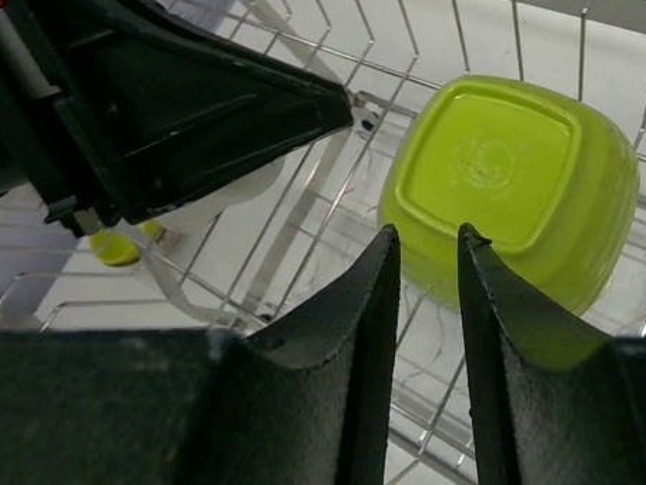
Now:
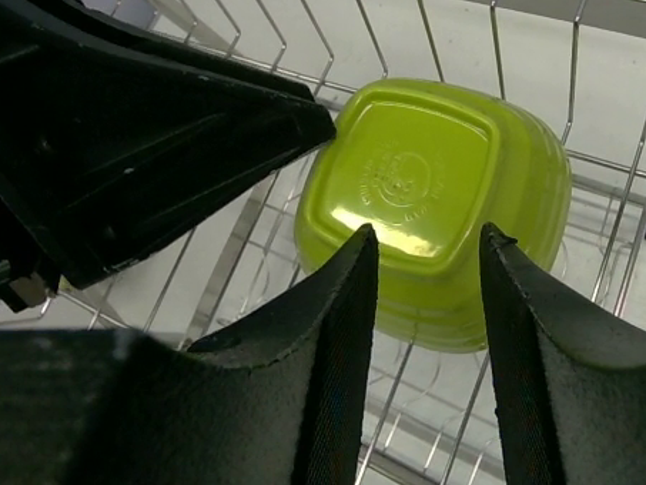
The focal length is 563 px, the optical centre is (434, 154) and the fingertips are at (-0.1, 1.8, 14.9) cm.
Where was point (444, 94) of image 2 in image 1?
[531, 92]
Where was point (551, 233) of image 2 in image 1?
[617, 232]
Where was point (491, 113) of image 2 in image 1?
[574, 111]
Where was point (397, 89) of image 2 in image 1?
[486, 84]
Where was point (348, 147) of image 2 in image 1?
[437, 133]
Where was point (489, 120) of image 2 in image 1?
[573, 117]
